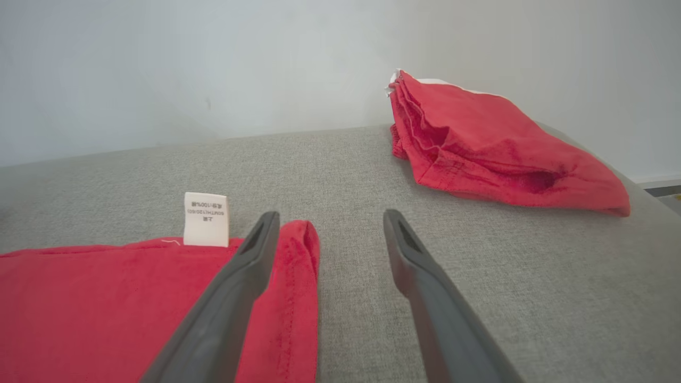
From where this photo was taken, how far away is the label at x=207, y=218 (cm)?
approximately 15.6 centimetres
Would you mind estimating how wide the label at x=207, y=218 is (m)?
approximately 0.026 metres
